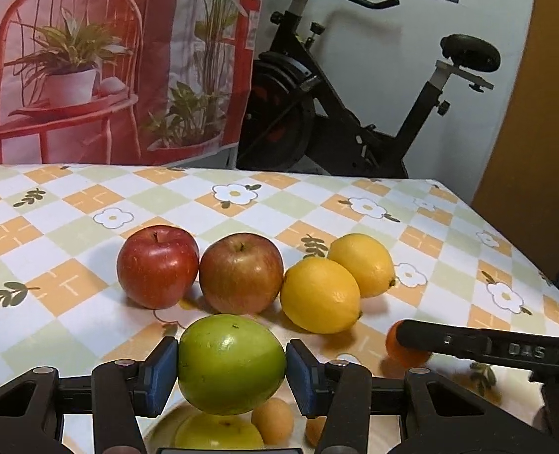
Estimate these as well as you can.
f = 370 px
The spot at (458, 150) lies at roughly 1351 millimetres from the camera.
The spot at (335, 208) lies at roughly 483 millimetres from the camera.
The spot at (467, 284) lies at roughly 396 millimetres from the camera.
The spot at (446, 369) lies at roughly 279 millimetres from the camera.
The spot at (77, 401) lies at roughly 81 millimetres from the camera.
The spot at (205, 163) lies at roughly 1323 millimetres from the camera.
